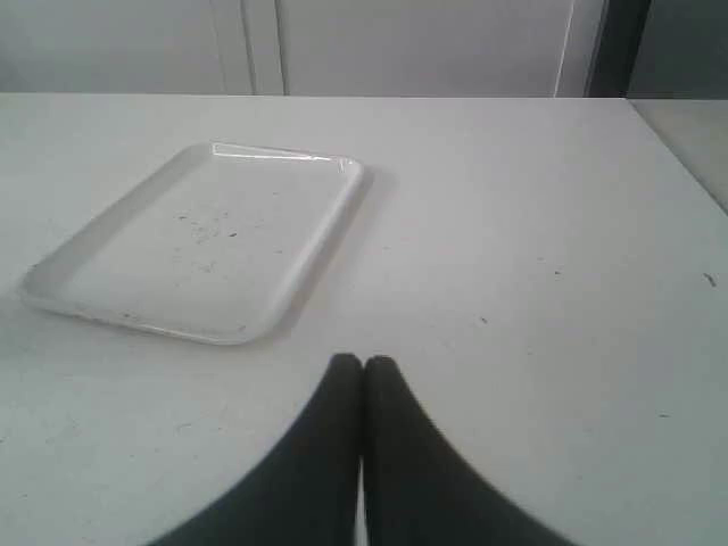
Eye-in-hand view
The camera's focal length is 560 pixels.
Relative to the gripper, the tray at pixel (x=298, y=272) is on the left.
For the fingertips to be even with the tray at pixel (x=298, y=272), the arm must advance 0.28 metres.
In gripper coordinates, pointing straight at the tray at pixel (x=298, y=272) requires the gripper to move down.
